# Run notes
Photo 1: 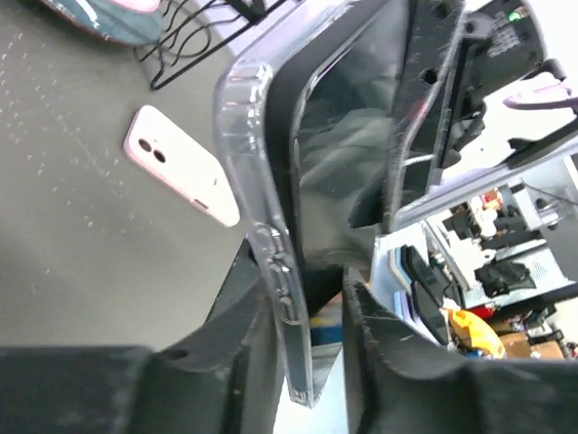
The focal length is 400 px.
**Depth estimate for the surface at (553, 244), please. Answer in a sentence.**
The surface at (553, 244) is at a depth of 98.3 centimetres.

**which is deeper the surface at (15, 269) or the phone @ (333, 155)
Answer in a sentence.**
Of the two, the surface at (15, 269) and the phone @ (333, 155), the farther is the surface at (15, 269).

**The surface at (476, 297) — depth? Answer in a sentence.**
The distance from the camera to the surface at (476, 297) is 420.9 centimetres.

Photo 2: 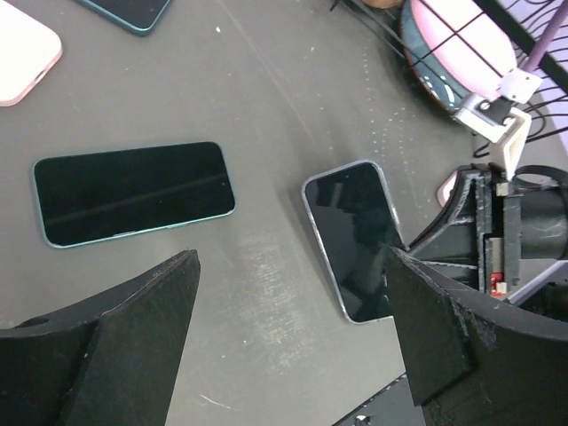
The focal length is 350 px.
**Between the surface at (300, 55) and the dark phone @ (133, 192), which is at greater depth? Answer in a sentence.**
Measured from the camera, the farther of the surface at (300, 55) and the dark phone @ (133, 192) is the surface at (300, 55).

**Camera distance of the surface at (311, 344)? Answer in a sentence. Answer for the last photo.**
The distance from the camera to the surface at (311, 344) is 32.0 centimetres.

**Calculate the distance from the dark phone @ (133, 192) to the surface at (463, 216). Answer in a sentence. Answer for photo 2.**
The vector from the dark phone @ (133, 192) to the surface at (463, 216) has a length of 26.2 centimetres.

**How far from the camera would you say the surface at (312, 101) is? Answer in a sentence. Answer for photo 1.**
The z-distance from the camera to the surface at (312, 101) is 9.2 centimetres.

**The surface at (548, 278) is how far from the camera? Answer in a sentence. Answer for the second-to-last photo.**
The range from the camera to the surface at (548, 278) is 401.4 centimetres.

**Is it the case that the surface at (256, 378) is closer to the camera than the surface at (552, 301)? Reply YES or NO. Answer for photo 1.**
YES

